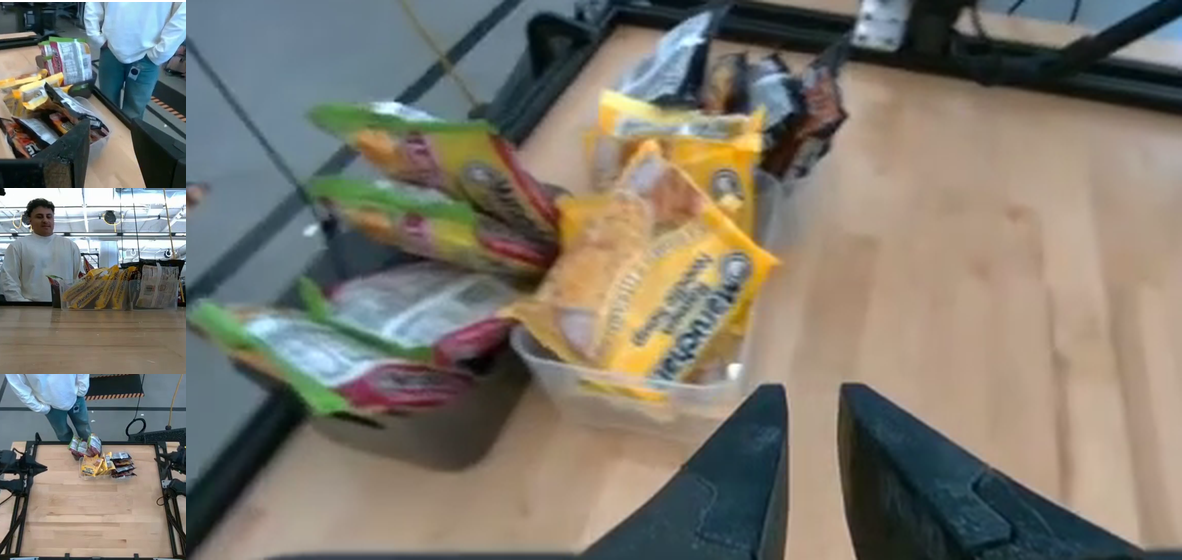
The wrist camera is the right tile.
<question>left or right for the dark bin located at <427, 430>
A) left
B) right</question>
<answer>A) left</answer>
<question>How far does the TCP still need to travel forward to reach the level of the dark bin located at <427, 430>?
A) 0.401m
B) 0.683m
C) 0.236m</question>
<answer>C) 0.236m</answer>
